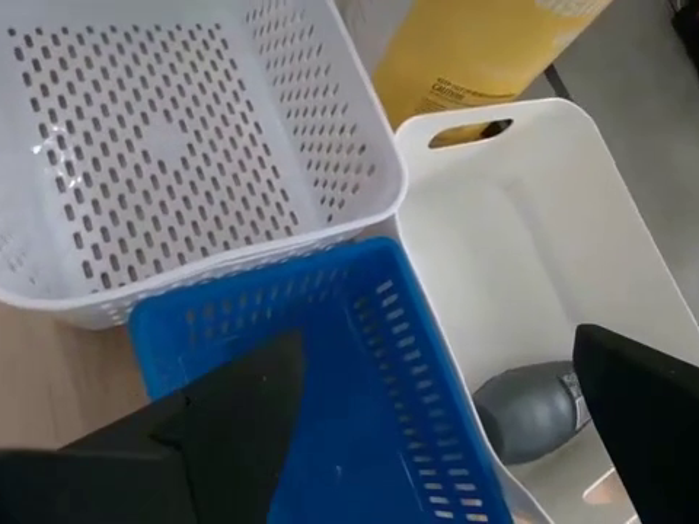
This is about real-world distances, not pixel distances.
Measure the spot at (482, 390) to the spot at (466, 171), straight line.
About 135 mm
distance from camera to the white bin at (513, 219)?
About 311 mm
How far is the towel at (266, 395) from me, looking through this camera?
No towel visible
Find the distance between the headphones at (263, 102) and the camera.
No headphones in view
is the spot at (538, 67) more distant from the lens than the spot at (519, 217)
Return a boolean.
False
